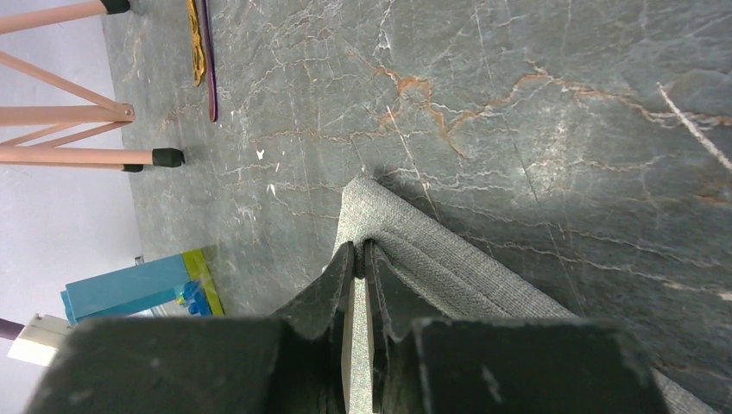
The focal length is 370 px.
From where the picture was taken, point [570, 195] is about 4 in away.
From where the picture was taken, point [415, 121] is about 6 in away.
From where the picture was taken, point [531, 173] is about 4 in away.
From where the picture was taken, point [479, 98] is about 5 in away.
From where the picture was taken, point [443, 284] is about 5 in away.
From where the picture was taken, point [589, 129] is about 4 in away.
